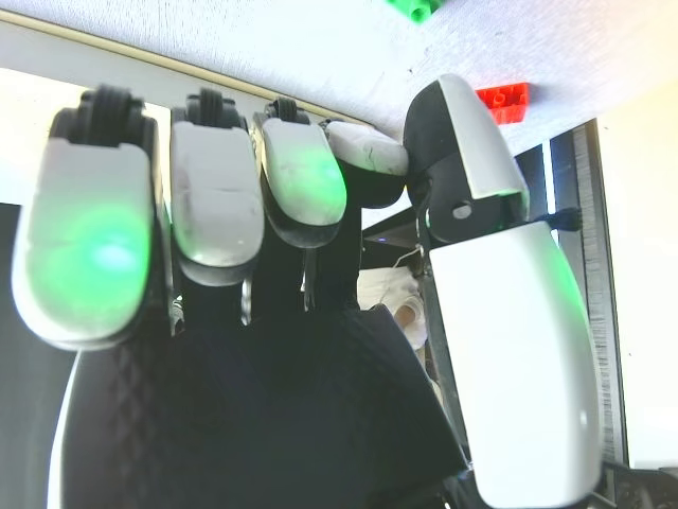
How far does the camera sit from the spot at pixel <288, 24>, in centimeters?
~17.3 centimeters.
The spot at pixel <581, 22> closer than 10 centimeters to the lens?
No.
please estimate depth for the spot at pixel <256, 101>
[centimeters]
~23.2 centimeters.
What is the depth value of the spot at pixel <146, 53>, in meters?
~0.191 meters.
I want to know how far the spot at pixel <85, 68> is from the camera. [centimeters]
~19.6 centimeters.
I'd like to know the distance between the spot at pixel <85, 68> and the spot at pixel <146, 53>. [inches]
~1.7 inches.
